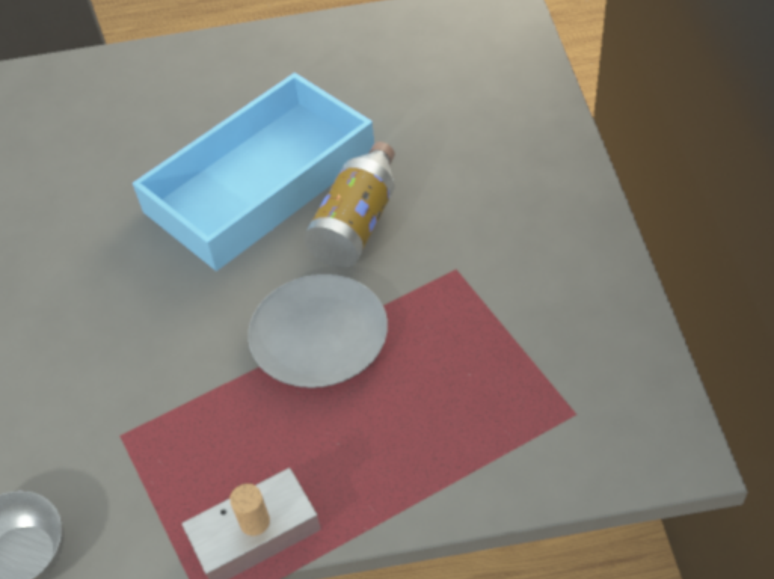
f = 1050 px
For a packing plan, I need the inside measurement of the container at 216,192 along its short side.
13.3 cm
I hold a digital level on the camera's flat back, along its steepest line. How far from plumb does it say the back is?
51°
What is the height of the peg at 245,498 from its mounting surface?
4.7 cm
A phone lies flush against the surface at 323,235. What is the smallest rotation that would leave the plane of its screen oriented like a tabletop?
89°
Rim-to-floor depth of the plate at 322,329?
1.3 cm
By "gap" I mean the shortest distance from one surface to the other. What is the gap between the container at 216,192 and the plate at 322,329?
8.7 cm
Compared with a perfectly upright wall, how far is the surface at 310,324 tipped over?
90°
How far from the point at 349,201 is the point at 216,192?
20.6 cm
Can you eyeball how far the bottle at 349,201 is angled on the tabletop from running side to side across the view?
68°
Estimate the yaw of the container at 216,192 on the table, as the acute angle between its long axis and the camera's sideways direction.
45°
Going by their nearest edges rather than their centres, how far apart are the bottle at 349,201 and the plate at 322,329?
2.3 cm
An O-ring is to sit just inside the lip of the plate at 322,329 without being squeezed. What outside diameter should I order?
15.3 cm
